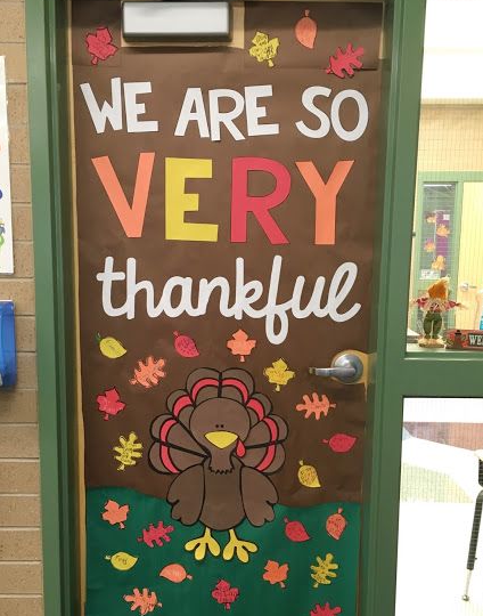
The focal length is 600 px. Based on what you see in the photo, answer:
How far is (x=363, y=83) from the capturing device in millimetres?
1685

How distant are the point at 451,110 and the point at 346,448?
100 cm

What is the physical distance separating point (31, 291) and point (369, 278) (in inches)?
37.4

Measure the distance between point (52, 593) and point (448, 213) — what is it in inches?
61.0

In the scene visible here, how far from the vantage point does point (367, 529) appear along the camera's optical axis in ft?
5.75

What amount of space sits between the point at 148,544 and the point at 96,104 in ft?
4.25

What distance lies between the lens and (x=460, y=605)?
179 centimetres

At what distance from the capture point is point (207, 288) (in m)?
1.75

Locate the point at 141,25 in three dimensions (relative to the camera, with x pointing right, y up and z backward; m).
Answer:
(-0.27, 0.75, -1.63)

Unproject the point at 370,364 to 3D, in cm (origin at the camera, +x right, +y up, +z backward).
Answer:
(37, -16, -173)

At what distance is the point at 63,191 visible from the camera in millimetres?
1632

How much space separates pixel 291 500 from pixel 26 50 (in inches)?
56.6

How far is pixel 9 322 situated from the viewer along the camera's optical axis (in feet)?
5.26

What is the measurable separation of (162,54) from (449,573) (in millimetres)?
1723

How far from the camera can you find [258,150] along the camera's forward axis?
171 centimetres

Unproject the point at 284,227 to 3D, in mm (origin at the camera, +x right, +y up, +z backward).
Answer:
(121, 228, -1726)

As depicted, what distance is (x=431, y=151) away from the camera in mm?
1675

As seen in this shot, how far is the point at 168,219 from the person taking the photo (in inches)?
67.7
